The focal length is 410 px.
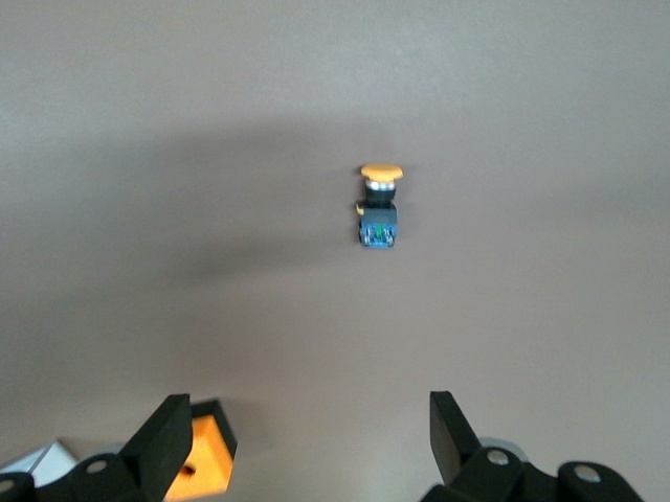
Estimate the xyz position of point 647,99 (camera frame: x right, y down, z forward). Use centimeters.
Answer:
(29.7, -14.7, 38.4)

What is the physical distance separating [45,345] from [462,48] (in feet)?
1.766

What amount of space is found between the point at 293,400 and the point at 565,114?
42.9cm

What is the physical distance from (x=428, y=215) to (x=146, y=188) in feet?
0.935

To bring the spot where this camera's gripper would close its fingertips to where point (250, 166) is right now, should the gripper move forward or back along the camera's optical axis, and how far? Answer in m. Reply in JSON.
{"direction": "forward", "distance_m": 0.231}

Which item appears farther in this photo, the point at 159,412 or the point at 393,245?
the point at 393,245

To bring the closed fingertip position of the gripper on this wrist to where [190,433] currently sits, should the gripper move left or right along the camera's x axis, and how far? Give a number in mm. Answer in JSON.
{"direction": "left", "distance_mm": 43}

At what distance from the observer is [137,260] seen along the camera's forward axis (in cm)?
42.4

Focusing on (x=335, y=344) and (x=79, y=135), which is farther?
(x=335, y=344)

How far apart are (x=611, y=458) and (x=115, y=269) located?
674mm

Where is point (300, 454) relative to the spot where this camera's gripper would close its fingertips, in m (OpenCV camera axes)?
(-0.037, 0.203, 0.361)

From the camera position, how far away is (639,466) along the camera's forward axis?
21.78 inches

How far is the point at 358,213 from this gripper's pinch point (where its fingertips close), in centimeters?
27.2

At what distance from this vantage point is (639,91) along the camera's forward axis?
38.2 centimetres

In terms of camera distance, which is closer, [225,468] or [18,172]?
[18,172]

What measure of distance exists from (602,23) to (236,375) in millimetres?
516

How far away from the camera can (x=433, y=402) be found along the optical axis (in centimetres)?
14.2

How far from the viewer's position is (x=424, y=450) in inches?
20.84

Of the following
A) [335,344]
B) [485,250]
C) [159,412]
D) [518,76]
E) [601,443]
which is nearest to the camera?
[159,412]

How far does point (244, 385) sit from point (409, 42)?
409mm

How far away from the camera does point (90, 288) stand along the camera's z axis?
43.3 centimetres

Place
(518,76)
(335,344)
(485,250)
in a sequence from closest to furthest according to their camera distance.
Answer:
(518,76) < (485,250) < (335,344)

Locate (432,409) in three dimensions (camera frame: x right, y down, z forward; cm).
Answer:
(3.4, 5.6, 14.4)

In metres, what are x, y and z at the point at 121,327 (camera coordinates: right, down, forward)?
(-0.241, 0.084, 0.451)

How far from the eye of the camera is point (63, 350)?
1.502ft

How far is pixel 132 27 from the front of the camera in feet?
1.144

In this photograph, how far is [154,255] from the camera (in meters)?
0.423
